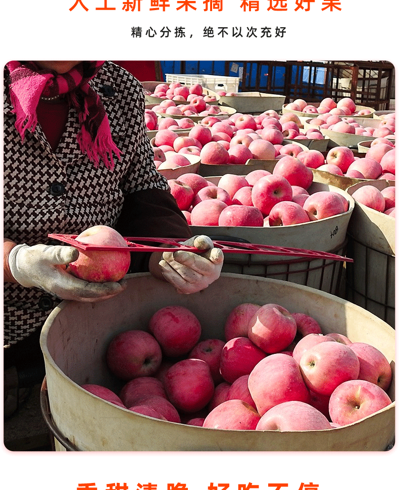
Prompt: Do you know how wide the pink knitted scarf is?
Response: 0.25 m

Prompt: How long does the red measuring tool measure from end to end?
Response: 0.52 m

